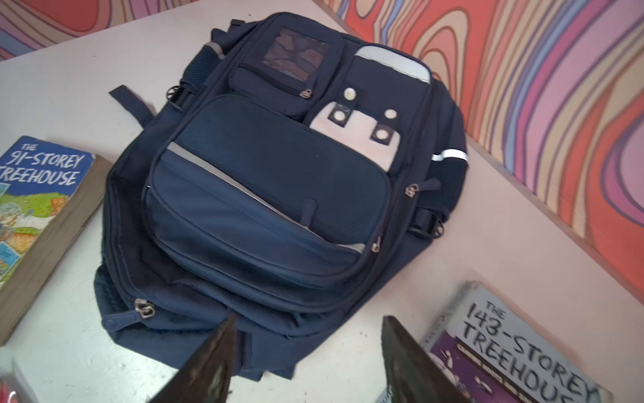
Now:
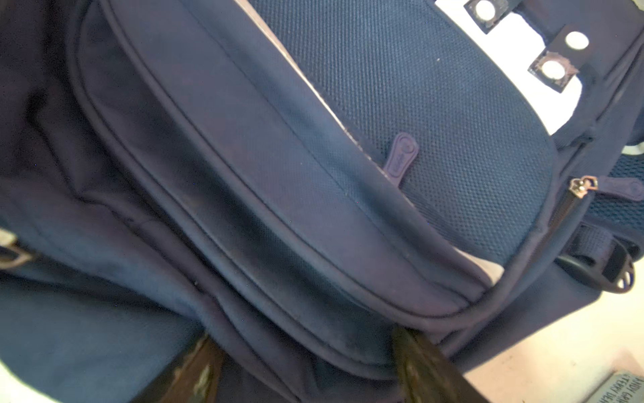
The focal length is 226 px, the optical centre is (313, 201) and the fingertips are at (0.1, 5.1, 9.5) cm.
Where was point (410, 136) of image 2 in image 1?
[311, 200]
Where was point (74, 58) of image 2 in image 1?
[148, 226]
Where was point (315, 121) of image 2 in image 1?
[263, 213]
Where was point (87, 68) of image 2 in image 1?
[154, 227]
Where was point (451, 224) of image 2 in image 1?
[338, 234]
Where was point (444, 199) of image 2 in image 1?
[333, 224]
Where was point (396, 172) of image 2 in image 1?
[307, 221]
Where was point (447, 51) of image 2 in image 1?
[321, 149]
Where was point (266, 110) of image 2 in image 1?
[240, 215]
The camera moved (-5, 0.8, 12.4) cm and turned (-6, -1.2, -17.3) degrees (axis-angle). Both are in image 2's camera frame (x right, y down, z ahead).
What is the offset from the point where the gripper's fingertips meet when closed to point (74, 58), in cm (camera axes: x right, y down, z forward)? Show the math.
Same point in image 1: (148, 226)
Lens distortion: small, but non-square pixels can throw off triangulation
Depth: about 8.4 cm
Right of the camera: about -8.9 cm
Down from the camera: about -4.9 cm
Offset = (right, down, depth) - fingertips = (-8.9, -4.9, 8.4) - (0.1, 5.1, 9.5) = (-9.0, -10.0, -1.1) cm
Is that point where the fingertips would close? no
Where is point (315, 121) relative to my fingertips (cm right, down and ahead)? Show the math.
Same point in image 1: (263, 213)
Lens distortion: small, but non-square pixels can throw off triangulation
Depth: about 8.9 cm
Right of the camera: about 0.1 cm
Down from the camera: about -2.9 cm
Offset = (right, down, depth) - fingertips = (0.1, -2.9, 8.9) - (0.1, 5.1, 9.5) = (0.0, -8.0, -0.6) cm
Is that point where the fingertips would close? no
